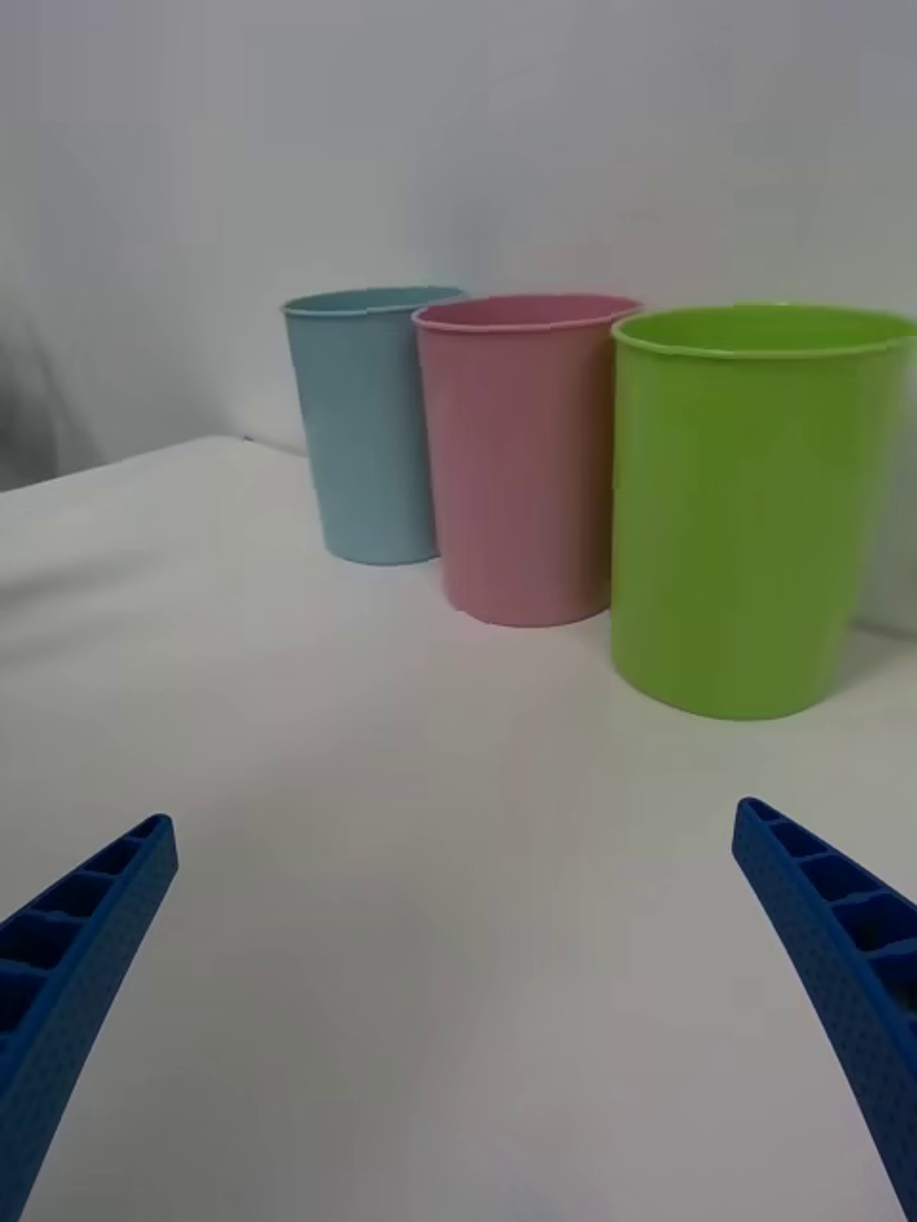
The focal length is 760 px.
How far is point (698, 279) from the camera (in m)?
0.527
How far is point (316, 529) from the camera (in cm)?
77.1
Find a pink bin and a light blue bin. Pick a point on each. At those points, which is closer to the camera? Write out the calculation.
Pink bin: at (522, 468), depth ~ 50.9 cm
Light blue bin: at (373, 430), depth ~ 62.1 cm
Depths: 50.9 < 62.1
Answer: pink bin
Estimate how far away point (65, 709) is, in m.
0.521
